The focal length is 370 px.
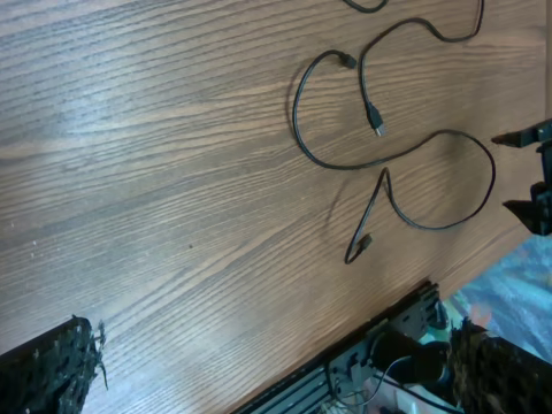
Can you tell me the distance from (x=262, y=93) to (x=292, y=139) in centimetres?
6.5

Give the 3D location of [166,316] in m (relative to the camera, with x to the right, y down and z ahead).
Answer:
(-0.118, 0.118, 0.401)

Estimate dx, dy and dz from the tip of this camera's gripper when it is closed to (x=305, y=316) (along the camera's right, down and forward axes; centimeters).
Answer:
(4.0, 11.4, 40.9)

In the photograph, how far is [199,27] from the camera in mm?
370

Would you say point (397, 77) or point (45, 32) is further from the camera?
point (397, 77)

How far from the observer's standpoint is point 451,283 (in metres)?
0.676

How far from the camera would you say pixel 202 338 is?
0.428 meters

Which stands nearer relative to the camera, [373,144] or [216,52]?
[216,52]

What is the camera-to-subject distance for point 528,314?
38.28 inches

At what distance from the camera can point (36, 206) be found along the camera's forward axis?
0.323 meters

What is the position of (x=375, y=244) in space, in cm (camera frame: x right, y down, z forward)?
(14.7, 5.5, 55.2)

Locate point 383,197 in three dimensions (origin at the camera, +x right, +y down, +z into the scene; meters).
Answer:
(0.158, -0.014, 0.546)

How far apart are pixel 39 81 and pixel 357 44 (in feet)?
1.175

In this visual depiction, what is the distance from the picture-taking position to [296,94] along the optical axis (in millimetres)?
440

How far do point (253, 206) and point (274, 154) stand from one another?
65mm

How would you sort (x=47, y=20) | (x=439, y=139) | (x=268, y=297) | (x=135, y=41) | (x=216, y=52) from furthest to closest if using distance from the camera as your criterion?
(x=439, y=139)
(x=268, y=297)
(x=216, y=52)
(x=135, y=41)
(x=47, y=20)

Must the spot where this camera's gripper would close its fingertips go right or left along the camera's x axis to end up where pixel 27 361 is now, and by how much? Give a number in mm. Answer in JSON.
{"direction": "left", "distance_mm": 48}

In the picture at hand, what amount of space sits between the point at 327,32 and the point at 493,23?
0.362 m

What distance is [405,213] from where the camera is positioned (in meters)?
0.577

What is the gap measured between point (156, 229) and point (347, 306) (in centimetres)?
30.4

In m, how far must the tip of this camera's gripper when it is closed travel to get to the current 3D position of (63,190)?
0.306

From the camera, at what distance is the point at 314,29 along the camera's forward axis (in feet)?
1.441

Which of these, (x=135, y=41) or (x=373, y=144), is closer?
(x=135, y=41)

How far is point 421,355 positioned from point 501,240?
0.422 metres

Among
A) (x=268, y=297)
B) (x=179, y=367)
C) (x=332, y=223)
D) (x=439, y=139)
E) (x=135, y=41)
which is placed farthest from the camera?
(x=439, y=139)

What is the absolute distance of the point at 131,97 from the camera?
1.143 feet

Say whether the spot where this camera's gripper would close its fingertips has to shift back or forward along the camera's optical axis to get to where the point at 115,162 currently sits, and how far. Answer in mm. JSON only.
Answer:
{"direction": "forward", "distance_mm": 255}
